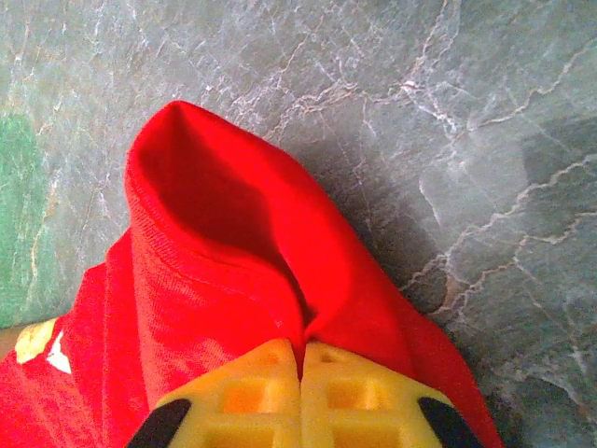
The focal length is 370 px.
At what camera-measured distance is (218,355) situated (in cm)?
10.0

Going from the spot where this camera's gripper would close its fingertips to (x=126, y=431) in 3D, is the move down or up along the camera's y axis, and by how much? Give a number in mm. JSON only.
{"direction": "down", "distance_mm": 38}

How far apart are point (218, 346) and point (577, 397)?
8.5cm

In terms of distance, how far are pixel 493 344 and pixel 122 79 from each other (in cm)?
18.2

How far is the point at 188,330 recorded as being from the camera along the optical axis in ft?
0.33

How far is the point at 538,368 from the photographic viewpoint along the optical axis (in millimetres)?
80

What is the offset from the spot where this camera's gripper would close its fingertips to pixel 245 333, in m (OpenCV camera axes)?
(-0.016, -0.005, 0.004)

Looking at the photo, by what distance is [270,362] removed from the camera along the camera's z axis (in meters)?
0.08

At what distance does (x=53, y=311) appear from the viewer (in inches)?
9.92

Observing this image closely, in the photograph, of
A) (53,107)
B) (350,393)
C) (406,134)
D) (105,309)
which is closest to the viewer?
(350,393)

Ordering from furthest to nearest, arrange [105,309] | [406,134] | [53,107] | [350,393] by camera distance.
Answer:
[53,107], [105,309], [406,134], [350,393]

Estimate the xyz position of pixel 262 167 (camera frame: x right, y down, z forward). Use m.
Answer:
(-0.010, -0.014, 0.095)

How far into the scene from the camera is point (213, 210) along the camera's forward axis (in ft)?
0.32

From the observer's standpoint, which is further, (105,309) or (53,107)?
(53,107)

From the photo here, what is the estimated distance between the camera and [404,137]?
9.3 centimetres

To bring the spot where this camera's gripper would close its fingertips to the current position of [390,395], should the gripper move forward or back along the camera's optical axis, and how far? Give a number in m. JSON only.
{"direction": "back", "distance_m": 0.027}

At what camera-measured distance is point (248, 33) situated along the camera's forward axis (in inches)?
4.75

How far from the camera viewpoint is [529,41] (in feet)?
0.25

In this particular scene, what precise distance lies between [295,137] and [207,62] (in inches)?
1.99

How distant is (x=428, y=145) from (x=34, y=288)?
30.2cm

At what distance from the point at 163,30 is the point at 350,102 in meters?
0.10

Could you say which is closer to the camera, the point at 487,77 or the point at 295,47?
the point at 487,77

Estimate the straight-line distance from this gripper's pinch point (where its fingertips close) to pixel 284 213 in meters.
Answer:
0.04

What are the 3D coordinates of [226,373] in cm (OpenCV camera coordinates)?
(-1.5, 3.1, 7.3)

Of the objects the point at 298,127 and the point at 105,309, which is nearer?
the point at 298,127

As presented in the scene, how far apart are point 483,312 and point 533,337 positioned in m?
0.01

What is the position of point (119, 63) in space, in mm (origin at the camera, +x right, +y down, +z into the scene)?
(-86, -74, 170)
